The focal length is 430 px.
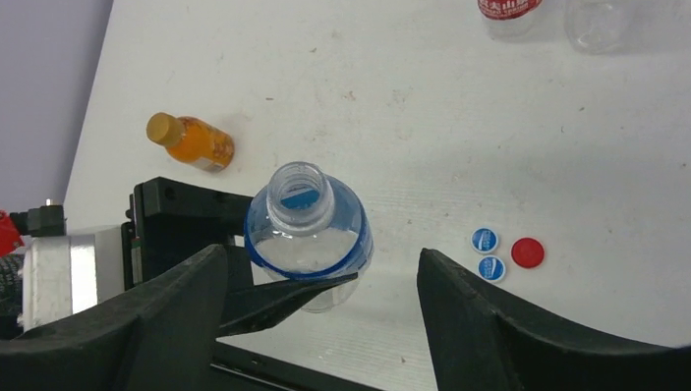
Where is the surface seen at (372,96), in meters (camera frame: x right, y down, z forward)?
(0.034, -0.128, 0.557)

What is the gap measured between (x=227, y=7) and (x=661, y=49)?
585mm

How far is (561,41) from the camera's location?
486mm

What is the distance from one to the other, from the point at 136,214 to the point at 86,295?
65 mm

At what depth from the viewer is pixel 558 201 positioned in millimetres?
454

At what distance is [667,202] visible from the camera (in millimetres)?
420

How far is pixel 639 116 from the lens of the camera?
17.46 inches

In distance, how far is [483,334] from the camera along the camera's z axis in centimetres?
8.6

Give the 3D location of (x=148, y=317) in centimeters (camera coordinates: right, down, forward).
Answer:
(-3.9, 2.4, 8.2)

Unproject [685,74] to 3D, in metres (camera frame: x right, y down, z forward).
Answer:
(0.339, -0.121, 0.436)

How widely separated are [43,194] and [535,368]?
34.03 inches

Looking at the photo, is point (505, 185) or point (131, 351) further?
point (505, 185)

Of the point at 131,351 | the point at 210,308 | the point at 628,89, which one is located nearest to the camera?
the point at 131,351

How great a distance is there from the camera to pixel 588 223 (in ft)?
1.444

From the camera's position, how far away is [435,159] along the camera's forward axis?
0.511 m

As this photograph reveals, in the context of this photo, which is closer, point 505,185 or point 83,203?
point 505,185

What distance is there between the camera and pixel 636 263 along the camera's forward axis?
0.419 meters

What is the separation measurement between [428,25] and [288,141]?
0.776ft

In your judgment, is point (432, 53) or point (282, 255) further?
point (432, 53)

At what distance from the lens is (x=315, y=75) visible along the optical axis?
59.5cm

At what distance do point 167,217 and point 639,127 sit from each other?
1.496 ft

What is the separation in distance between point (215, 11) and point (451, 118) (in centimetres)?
43.4

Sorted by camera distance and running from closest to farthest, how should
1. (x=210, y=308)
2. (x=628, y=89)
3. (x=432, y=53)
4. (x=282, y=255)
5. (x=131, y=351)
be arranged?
(x=131, y=351), (x=210, y=308), (x=282, y=255), (x=628, y=89), (x=432, y=53)
